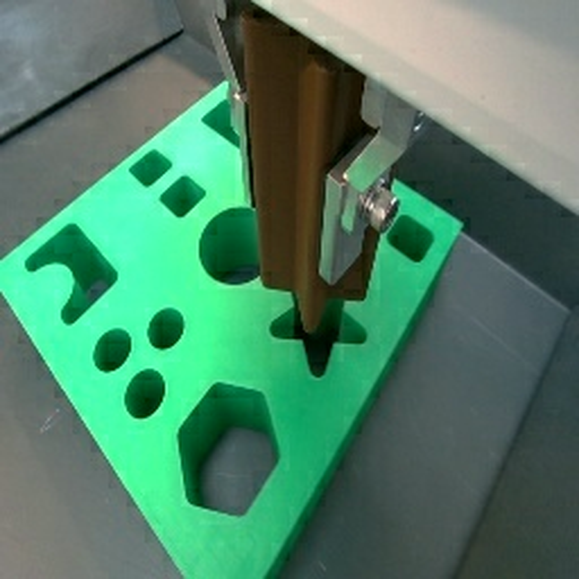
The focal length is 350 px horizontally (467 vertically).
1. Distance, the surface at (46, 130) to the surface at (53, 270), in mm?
221mm
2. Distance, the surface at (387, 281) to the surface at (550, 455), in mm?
118mm
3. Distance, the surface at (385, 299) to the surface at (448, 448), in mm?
84mm
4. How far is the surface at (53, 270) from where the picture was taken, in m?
0.232m
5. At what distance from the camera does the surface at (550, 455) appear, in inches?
7.9in
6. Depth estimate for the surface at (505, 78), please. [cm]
6.3cm
